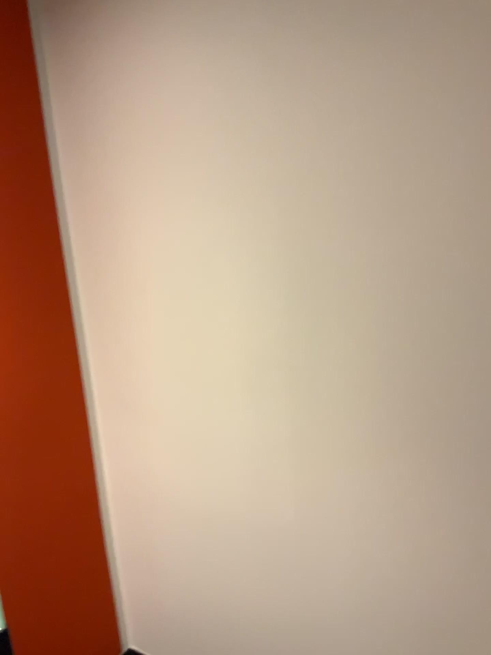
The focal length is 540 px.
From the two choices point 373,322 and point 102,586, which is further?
point 102,586

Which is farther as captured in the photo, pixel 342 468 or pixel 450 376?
pixel 342 468

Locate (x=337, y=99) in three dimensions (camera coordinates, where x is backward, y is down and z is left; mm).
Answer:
(-1048, -426, -180)

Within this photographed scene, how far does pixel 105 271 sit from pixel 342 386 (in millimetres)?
720

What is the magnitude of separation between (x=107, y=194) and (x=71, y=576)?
42.8 inches

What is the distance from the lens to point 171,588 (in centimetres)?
157

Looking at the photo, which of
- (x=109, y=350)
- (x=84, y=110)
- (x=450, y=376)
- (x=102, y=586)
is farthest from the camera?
(x=102, y=586)

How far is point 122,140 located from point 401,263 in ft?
2.49

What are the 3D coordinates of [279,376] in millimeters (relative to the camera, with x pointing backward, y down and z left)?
(-1241, 128, -79)

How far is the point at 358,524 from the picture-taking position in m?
1.20

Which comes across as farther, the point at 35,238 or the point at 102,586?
the point at 102,586

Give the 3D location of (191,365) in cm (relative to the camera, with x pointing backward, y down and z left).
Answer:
(-137, 12, 13)

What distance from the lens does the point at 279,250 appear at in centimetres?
118

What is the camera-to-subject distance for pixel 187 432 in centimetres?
142

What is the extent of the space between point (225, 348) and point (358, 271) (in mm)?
385

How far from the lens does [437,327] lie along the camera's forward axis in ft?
3.37

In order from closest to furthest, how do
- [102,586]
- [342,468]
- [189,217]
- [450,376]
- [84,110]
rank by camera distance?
[450,376] < [342,468] < [189,217] < [84,110] < [102,586]

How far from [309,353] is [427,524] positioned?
426 millimetres

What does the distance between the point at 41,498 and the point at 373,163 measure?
1.20 meters

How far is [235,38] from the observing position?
3.74ft

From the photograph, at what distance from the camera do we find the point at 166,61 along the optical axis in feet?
4.06

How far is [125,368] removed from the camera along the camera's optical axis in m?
1.50

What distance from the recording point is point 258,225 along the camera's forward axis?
1.20m
